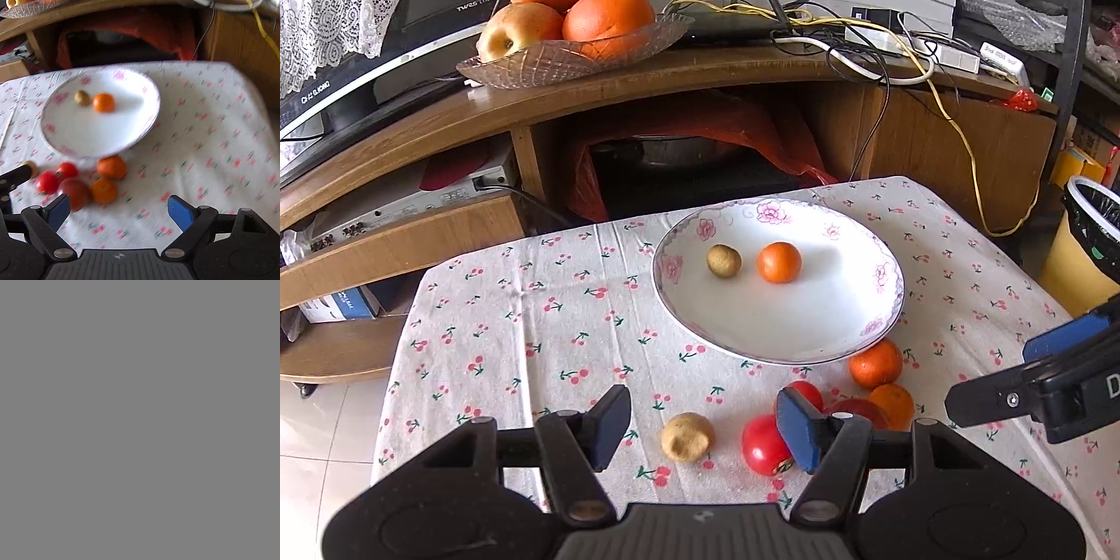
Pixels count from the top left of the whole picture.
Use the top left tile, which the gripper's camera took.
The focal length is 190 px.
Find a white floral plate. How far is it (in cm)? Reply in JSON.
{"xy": [74, 135], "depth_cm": 27.8}
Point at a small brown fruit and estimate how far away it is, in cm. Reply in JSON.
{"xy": [82, 97], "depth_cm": 29.0}
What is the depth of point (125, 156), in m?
0.26
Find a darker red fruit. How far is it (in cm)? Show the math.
Position in the image: (75, 191)
Endpoints: (69, 178), (84, 206)
Size in pixels = √((84 - 69)² + (206 - 178)²) = 32 px
True size ≈ 3.7 cm
Depth = focal length × true size / size in pixels = 190 × 3.7 / 32 = 22.0 cm
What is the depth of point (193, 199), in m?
0.21
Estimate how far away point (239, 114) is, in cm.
25.4
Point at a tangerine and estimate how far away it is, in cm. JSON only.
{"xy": [103, 102], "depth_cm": 27.3}
